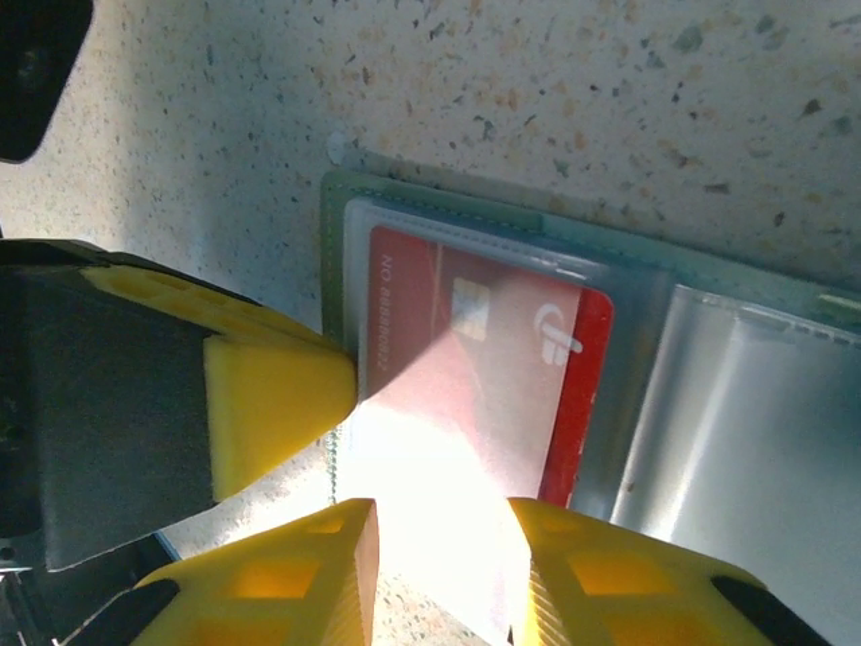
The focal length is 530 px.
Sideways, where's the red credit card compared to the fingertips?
0.9 cm to the right
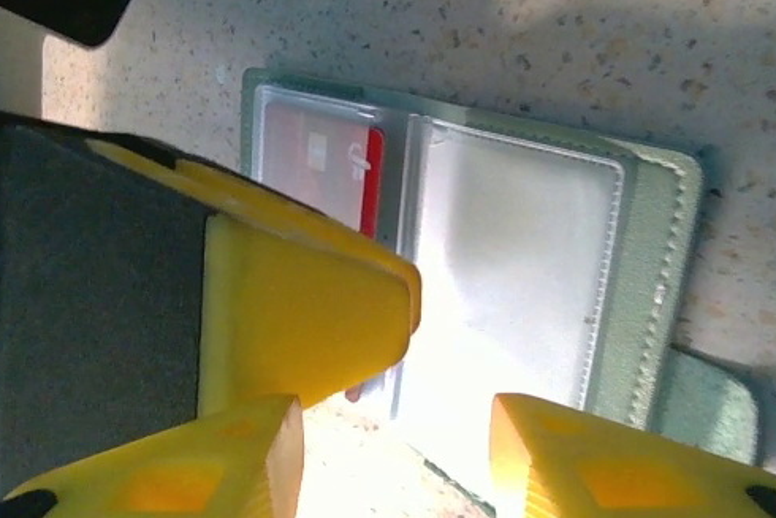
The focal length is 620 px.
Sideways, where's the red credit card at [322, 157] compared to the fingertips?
2.1 cm to the left
